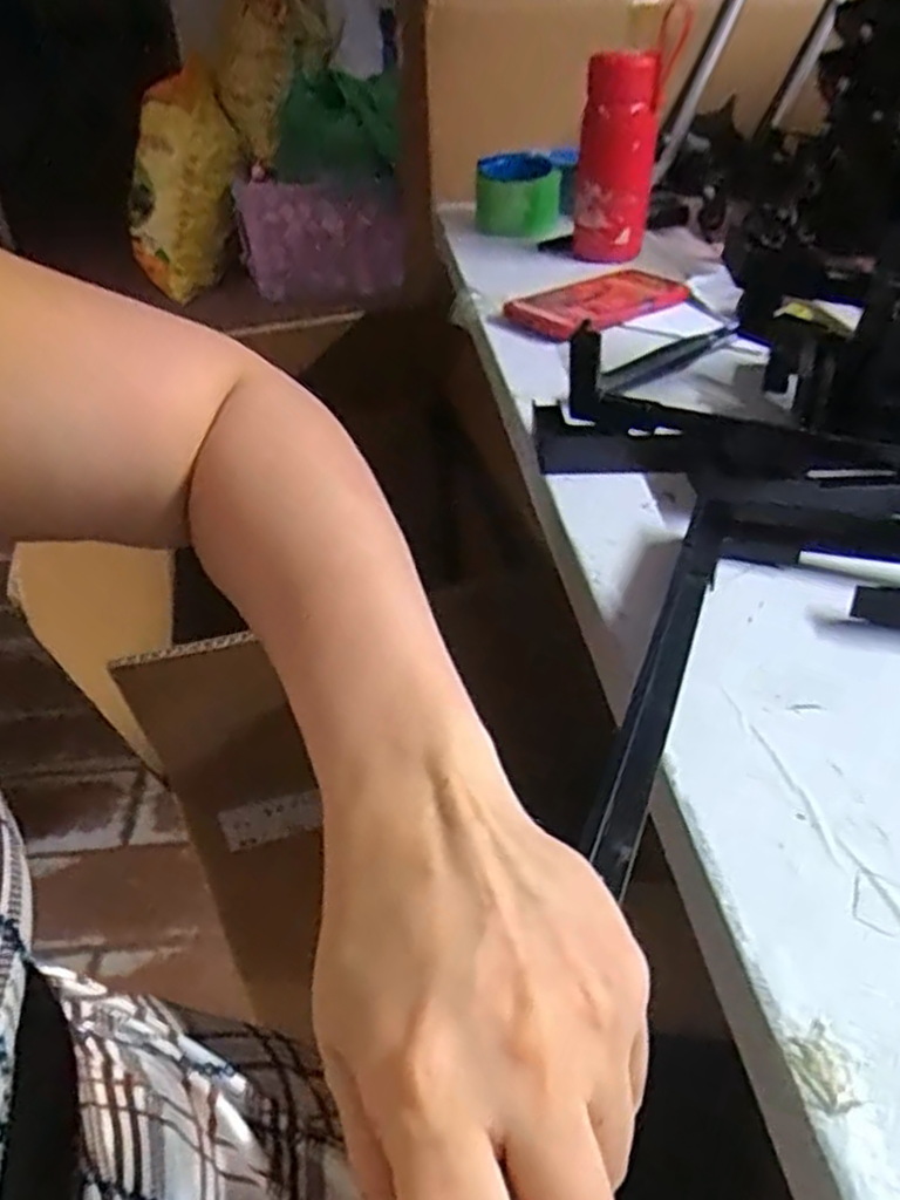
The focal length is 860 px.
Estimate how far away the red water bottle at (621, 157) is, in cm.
85.5
